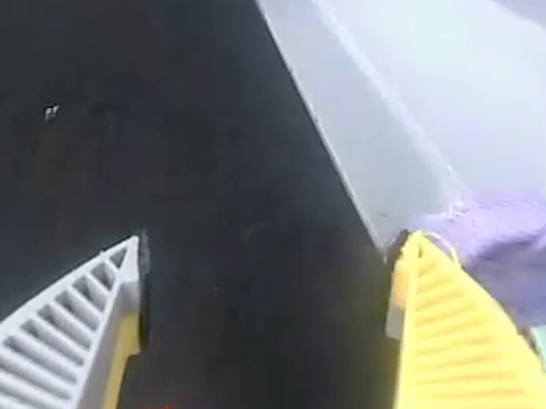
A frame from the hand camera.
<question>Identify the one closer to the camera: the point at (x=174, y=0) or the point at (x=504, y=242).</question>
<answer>the point at (x=504, y=242)</answer>
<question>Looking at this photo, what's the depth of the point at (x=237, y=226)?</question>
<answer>25.0 centimetres</answer>
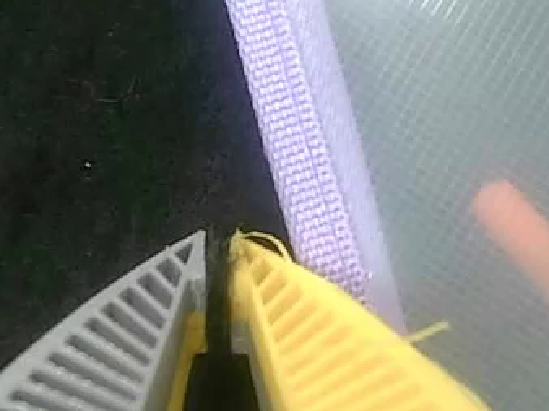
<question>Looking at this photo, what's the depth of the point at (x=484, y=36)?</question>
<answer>15.4 centimetres</answer>
